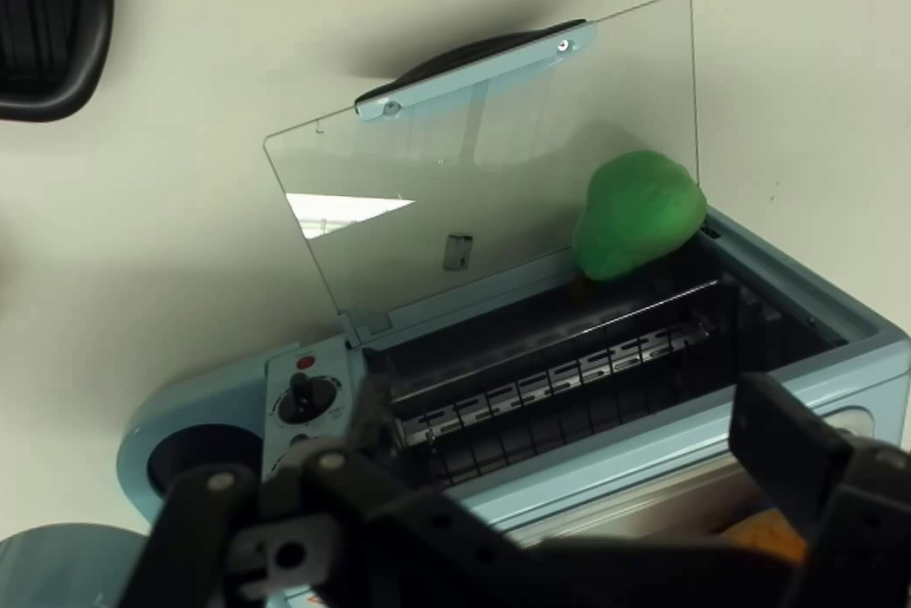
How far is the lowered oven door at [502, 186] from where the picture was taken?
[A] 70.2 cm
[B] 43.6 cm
B

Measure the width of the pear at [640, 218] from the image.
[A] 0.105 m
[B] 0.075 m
B

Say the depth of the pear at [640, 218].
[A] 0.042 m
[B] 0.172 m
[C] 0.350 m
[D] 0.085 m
C

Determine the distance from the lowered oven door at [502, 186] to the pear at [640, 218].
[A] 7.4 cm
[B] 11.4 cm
B

